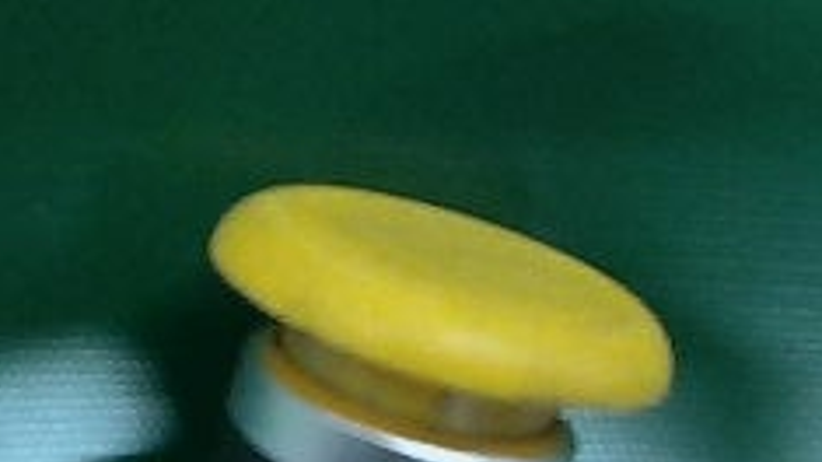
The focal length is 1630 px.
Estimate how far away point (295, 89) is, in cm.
14.3
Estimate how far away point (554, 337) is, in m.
0.128
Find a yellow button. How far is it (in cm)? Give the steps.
Position in the image: (438, 295)
Opposite edges: (221, 224), (669, 373)
Size in pixels = √((669 - 221)² + (373 - 224)²) = 472 px
Actual size ≈ 3.9 cm
Distance from the camera = focal length × actual size / size in pixels = 1630 × 3.9 / 472 = 13.5 cm
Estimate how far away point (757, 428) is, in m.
0.158
